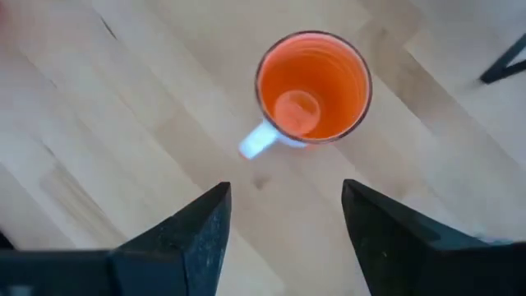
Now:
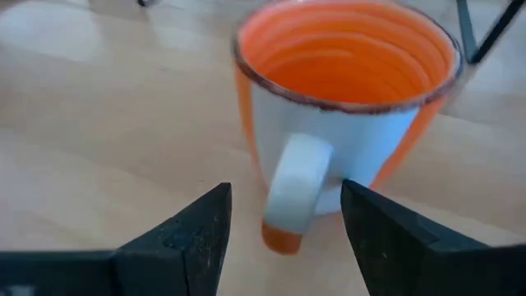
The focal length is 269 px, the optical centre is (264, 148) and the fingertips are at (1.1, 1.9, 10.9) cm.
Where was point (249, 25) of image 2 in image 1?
[284, 42]
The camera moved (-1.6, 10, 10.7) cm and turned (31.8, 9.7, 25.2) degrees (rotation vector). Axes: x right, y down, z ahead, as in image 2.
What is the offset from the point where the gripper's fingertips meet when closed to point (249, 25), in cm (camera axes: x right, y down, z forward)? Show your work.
Match in image 1: (284, 42)
Lens distortion: small
Without the rotation = (284, 42) rotated by (-31.8, -9.7, -25.2) degrees = (226, 204)
Parallax in y = 204 - 25 = 179 px
Pixels from centre = 204 - 148 = 56 px
Depth = (focal length · move down - pixels from centre · move ahead) / parallax = (269 · 10 - 56 · 10.7) / 179 = (2690 - 599.2) / 179 = 2090.8 / 179 = 11.7 cm
Right of the camera = (x - centre x) · depth / focal length = (249 - 264) · 11.7 / 269 = -0.7 cm
Down from the camera = (y - centre y) · depth / focal length = (25 - 148) · 11.7 / 269 = -5.3 cm
From the fingertips = (right, down, depth) - fingertips = (-0.7, -5.3, 11.7) - (1.1, 1.9, 10.9) = (-1.8, -7.2, 0.8) cm
Would the fingertips close on that exact spot? no
